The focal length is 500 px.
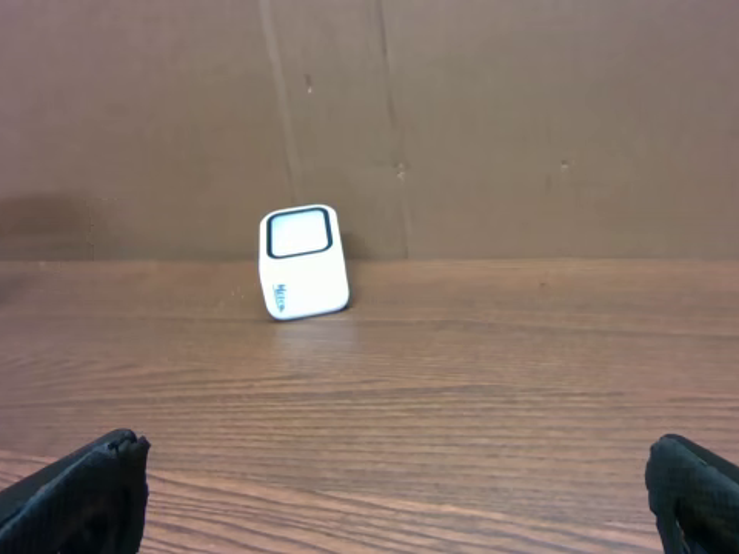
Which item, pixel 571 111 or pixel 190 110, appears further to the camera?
pixel 190 110

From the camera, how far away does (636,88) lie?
1.606 ft

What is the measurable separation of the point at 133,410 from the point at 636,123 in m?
0.560

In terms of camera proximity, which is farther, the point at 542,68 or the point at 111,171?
the point at 111,171

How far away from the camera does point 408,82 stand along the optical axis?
56.1 cm

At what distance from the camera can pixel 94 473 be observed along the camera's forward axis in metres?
0.084

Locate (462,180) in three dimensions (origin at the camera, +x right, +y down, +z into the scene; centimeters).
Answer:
(11.3, -11.5, 59.2)

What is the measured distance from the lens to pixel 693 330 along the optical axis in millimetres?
420

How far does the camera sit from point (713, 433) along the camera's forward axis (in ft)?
1.034

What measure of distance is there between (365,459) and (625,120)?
1.415 feet

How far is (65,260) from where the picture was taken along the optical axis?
848mm

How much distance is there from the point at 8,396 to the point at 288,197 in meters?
0.367

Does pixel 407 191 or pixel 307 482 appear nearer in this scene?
pixel 307 482

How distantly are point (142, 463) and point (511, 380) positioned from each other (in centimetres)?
34.2

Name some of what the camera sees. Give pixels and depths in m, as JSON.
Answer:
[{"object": "brown cardboard wall", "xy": [568, 106], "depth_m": 0.518}]

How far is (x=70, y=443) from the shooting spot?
0.413m

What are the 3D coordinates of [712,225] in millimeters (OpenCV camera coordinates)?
(381, -57, 522)

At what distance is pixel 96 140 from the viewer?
0.739 metres
